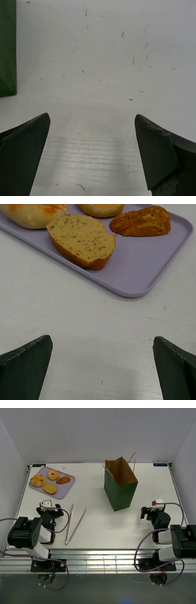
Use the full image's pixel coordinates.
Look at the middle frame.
1. By how much should the gripper move forward to bring its tips level with the slice at column 82, row 239? Answer in cm. Just the number.
17.4
2. What is the Euclidean distance from the gripper fingertips to the bun at column 31, row 213? Answer in cm. Just the number.
25.3
3. L/R offset to the slice at column 82, row 239 from the tips? Answer in cm. Just the number. Positive means right.
-3.2
